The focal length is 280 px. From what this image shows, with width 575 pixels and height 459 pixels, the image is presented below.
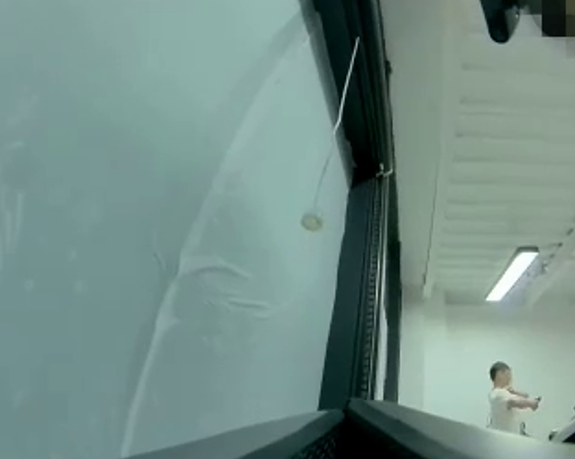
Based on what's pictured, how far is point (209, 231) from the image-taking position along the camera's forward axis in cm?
22.4

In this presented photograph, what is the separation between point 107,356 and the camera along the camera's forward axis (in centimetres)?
13.3

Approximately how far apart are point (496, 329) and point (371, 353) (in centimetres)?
346.1

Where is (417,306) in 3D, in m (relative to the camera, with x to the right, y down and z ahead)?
(1.583, 0.937, 3.061)

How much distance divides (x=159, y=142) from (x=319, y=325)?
1.238ft

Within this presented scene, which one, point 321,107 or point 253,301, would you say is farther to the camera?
point 321,107

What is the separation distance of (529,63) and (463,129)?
0.602 metres

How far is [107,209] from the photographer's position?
0.482 ft

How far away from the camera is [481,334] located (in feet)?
8.970

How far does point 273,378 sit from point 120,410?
0.193 metres

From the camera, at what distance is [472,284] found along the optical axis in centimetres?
298.5

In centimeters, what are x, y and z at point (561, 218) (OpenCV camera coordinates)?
(248.2, -20.4, 182.8)

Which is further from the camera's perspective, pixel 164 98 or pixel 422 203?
pixel 422 203

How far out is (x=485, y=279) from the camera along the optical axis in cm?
282.1

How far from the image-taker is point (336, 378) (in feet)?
1.488

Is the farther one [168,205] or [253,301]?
[253,301]

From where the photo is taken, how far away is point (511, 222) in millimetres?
2091

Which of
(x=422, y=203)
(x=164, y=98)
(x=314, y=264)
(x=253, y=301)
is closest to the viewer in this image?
(x=164, y=98)

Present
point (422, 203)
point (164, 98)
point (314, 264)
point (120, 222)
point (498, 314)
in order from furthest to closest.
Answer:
point (498, 314)
point (422, 203)
point (314, 264)
point (164, 98)
point (120, 222)

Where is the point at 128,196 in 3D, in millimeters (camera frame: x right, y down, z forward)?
(-93, -21, 160)

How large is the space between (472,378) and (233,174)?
354.2 centimetres

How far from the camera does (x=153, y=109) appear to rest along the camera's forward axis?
17.8 cm

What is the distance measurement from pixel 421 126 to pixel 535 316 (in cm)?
314.5
